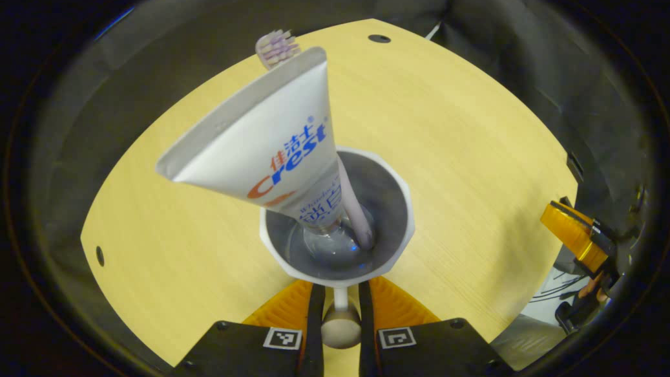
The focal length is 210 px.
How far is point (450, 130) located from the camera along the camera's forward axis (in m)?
0.280

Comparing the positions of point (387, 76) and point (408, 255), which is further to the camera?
point (387, 76)

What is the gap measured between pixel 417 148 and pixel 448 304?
24.5 cm

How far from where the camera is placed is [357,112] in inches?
11.44

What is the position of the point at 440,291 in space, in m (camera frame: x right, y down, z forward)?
(0.130, 0.145, 0.202)

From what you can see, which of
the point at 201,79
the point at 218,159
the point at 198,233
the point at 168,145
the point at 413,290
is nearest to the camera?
the point at 218,159

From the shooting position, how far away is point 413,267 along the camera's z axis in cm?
21.5

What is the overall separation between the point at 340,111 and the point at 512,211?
0.324m

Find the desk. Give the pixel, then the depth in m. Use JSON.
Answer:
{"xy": [457, 132], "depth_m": 0.279}

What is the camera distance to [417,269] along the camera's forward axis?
0.214 metres

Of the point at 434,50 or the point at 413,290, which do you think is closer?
the point at 413,290

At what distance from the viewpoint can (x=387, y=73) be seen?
0.324 metres

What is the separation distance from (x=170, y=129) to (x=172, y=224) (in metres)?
0.226

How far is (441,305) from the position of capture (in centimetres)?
19.5

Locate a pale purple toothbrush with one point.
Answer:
(277,48)

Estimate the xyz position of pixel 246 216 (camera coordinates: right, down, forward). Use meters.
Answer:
(-0.112, 0.041, 0.243)

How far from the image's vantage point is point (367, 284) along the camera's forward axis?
0.120 m

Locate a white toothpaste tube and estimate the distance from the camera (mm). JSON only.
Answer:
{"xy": [263, 138], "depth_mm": 46}

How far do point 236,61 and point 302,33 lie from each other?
19.5 centimetres

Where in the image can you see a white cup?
[402,209]

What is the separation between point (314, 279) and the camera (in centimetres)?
9.4
